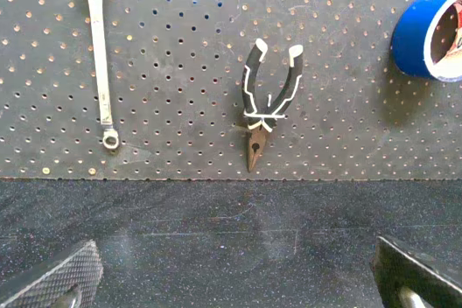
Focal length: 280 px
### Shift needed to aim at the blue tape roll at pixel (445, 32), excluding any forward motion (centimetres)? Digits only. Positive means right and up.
[+23.4, +5.1]

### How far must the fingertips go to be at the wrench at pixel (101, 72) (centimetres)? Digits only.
26.8

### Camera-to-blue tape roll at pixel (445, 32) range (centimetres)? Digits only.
32.9

